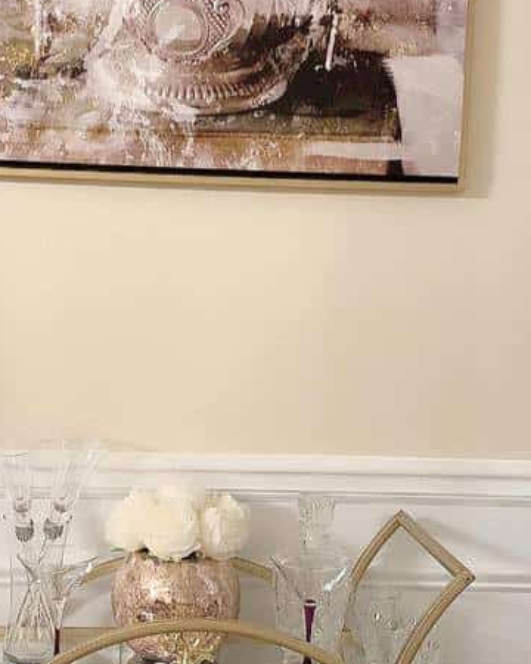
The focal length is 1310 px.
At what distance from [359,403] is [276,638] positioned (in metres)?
0.62

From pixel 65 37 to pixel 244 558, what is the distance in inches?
35.9

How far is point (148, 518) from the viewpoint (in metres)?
1.96

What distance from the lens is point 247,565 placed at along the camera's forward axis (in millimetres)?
2162

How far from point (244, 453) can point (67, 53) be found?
0.72m

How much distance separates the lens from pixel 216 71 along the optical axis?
2187 millimetres

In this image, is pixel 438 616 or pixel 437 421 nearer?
pixel 438 616

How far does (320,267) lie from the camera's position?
88.5 inches

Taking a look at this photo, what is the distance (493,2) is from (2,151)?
2.82 feet

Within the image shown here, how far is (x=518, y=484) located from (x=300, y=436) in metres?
0.40

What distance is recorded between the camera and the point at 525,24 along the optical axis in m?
2.29

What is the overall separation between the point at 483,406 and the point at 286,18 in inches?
29.0

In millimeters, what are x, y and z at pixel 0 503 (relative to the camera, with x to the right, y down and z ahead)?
(-452, 292, 2194)

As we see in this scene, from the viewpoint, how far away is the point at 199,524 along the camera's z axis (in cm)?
200

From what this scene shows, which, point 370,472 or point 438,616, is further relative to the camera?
point 370,472

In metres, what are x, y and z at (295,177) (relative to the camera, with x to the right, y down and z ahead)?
(0.05, -0.25, 2.22)

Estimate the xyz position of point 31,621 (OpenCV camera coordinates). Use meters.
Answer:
(-0.35, 0.44, 1.93)

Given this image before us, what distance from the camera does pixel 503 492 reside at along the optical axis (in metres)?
2.30

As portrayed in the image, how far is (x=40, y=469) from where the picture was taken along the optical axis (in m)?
2.19

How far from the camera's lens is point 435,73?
2242 mm
